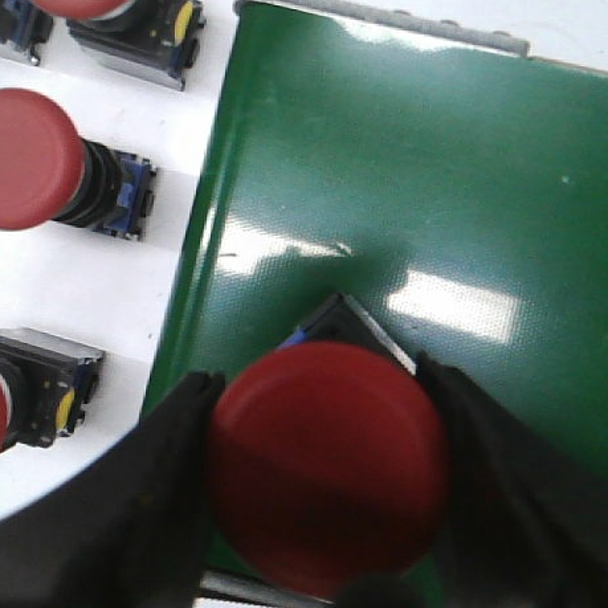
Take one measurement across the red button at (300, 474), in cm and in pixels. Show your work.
Real size ≈ 3.8 cm
Edges: (212, 507), (441, 423)
Apparent size = √((441 - 212)² + (507 - 423)²) = 244 px
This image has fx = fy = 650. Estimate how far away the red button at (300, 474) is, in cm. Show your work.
Distance from the camera = focal length · real size / apparent size = 650 · 3.8 / 244 = 10.1 cm
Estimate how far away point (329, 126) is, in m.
0.173
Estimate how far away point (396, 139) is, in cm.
17.2
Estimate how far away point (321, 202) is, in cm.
17.3
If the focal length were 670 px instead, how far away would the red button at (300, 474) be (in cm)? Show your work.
Distance from the camera = focal length · real size / apparent size = 670 · 3.8 / 244 = 10.4 cm
